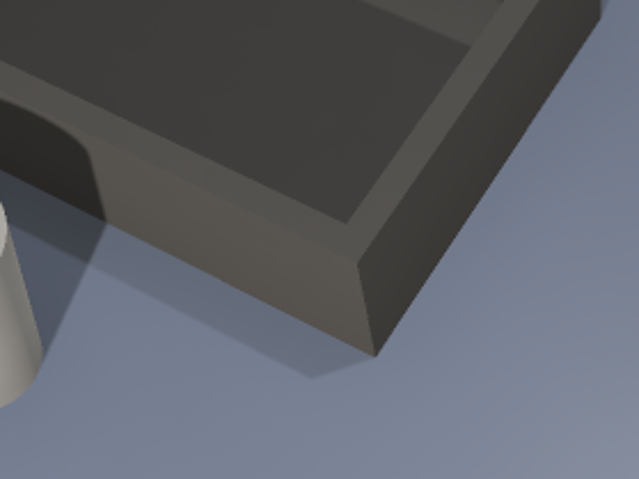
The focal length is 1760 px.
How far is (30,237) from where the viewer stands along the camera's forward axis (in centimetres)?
77.5

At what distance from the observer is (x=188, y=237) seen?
0.734 metres

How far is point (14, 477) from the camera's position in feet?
2.346

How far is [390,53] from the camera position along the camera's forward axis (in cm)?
80.1
